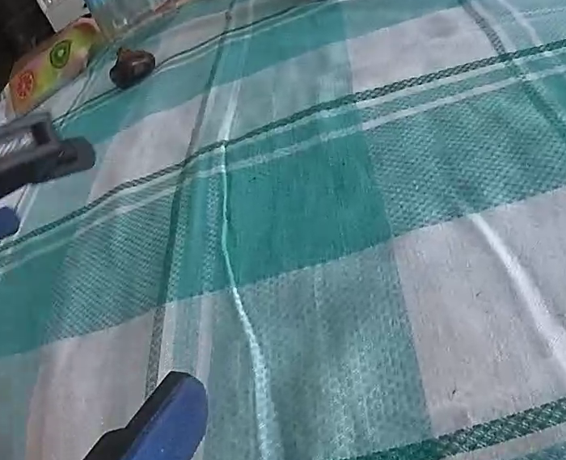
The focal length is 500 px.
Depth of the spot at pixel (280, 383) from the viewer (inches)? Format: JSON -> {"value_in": 6.0}
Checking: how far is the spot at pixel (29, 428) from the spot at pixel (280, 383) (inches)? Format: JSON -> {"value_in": 5.0}
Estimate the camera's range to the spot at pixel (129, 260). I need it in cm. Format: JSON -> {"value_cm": 23.2}
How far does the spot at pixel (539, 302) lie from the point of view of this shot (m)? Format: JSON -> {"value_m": 0.130}
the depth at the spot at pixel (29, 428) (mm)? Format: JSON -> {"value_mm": 190}
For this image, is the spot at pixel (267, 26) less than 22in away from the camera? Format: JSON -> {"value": true}
